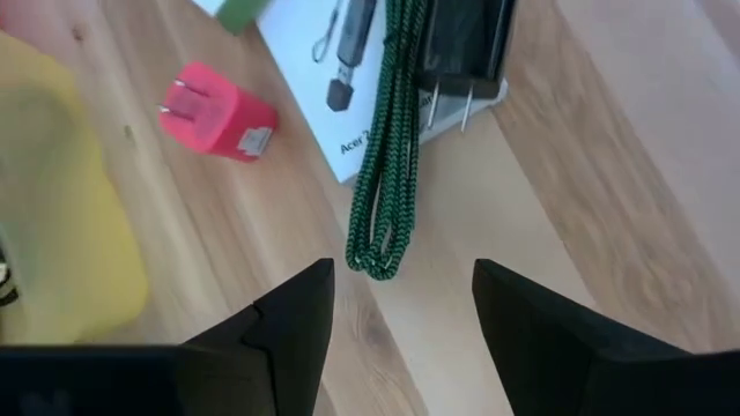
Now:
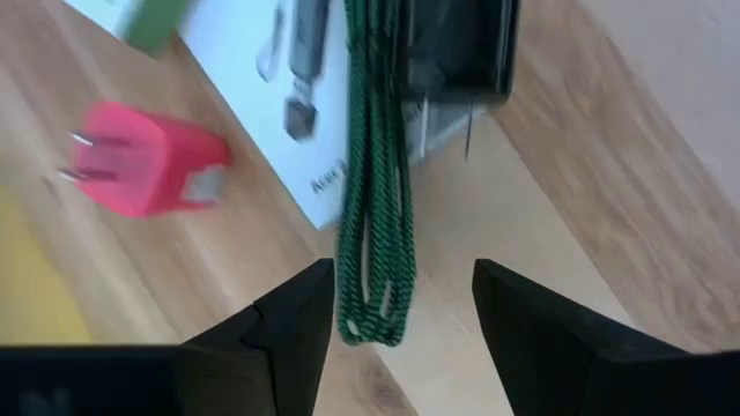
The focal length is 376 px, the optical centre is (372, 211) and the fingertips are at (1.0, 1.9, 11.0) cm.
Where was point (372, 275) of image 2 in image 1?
[378, 218]
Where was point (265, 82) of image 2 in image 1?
[317, 64]
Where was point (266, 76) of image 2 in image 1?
[318, 60]
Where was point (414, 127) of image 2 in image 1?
[426, 111]
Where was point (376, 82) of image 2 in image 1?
[402, 65]
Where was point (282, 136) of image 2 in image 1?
[324, 108]
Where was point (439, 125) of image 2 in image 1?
[447, 109]
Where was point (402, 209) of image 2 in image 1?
[409, 176]
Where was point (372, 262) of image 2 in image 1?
[380, 210]
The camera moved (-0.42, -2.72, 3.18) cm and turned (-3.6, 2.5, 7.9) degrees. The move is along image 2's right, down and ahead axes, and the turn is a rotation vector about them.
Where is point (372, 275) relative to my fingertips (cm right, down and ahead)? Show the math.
Match in image 1: (378, 218)
Lens distortion: small
Without the rotation = (378, 218) rotated by (3.6, -2.5, -7.9) degrees = (361, 195)
Disparity in y = 195 - 275 = -80 px
Pixels from centre = 195 - 211 = -16 px
Depth = (focal length * move down - pixels from centre * move ahead) / disparity = (376 * (-2.72) - (-16) * 3.18) / (-80) = (-1022.72 - (-50.88)) / (-80) = -971.84 / (-80) = 12.1 cm
Right of the camera = (x - centre x) * depth / focal length = (372 - 372) * 12.1 / 376 = 0.0 cm
Down from the camera = (y - centre y) * depth / focal length = (275 - 211) * 12.1 / 376 = 2.1 cm
Offset = (right, down, depth) - fingertips = (0.0, 2.1, 12.1) - (1.0, 1.9, 11.0) = (-1.0, 0.2, 1.1) cm
Would the fingertips close on that exact spot? maybe
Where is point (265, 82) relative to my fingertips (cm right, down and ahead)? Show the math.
Match in image 1: (317, 64)
Lens distortion: small
Without the rotation = (317, 64) rotated by (3.6, -2.5, -7.9) degrees = (276, 45)
Disparity in y = 45 - 82 = -37 px
Pixels from centre = 45 - 211 = -166 px
Depth = (focal length * move down - pixels from centre * move ahead) / disparity = (376 * (-2.72) - (-166) * 3.18) / (-37) = (-1022.72 - (-527.88)) / (-37) = -494.84 / (-37) = 13.4 cm
Right of the camera = (x - centre x) * depth / focal length = (265 - 372) * 13.4 / 376 = -3.8 cm
Down from the camera = (y - centre y) * depth / focal length = (82 - 211) * 13.4 / 376 = -4.6 cm
Offset = (right, down, depth) - fingertips = (-3.8, -4.6, 13.4) - (1.0, 1.9, 11.0) = (-4.8, -6.5, 2.4) cm
Would the fingertips close on that exact spot? no
